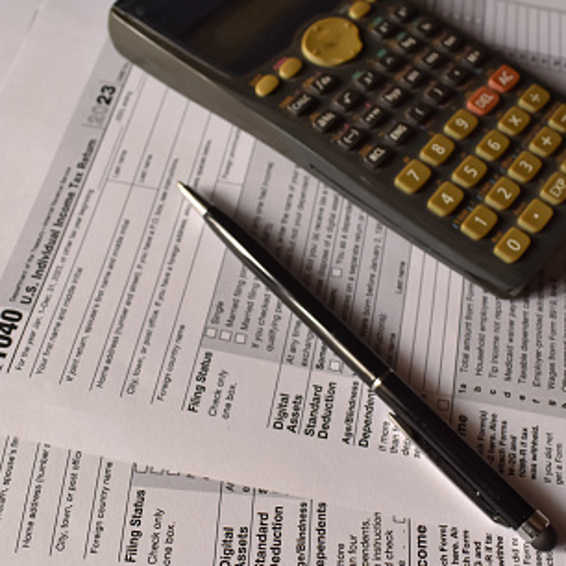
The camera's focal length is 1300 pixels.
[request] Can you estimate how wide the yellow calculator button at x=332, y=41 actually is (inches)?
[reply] about 0.7 inches
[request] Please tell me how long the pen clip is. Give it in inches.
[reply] about 1.5 inches
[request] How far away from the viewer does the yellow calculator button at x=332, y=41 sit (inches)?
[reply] about 14.5 inches
